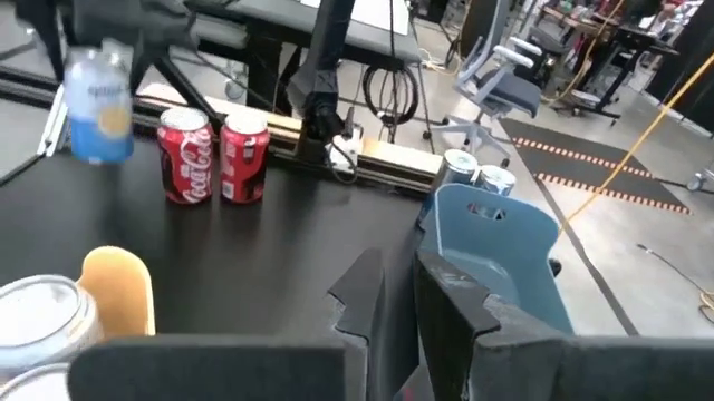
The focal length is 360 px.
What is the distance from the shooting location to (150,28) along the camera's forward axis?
0.370 meters

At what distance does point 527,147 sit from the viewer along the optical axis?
10.431 feet

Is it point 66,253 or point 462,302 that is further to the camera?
point 66,253

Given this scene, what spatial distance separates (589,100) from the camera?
428.2cm

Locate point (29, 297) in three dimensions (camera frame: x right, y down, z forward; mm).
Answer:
(-219, 63, 235)

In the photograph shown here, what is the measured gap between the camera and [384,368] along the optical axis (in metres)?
0.410

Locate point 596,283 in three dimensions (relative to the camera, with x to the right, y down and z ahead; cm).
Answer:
(129.5, 44.8, 197.6)

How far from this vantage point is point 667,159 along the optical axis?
3812 mm

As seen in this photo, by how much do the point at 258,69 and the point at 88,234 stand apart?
0.613m

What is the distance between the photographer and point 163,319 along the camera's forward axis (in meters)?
0.379

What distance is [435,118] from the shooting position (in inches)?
121.81

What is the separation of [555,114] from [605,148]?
0.706 meters

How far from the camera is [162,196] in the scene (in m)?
0.509

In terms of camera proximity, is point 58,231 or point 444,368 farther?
point 58,231

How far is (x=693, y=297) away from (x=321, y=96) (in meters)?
2.632

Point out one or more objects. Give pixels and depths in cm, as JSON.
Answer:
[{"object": "table", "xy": [279, 256], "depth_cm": 48.6}]

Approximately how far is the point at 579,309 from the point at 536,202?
0.893m

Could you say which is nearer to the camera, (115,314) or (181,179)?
(115,314)
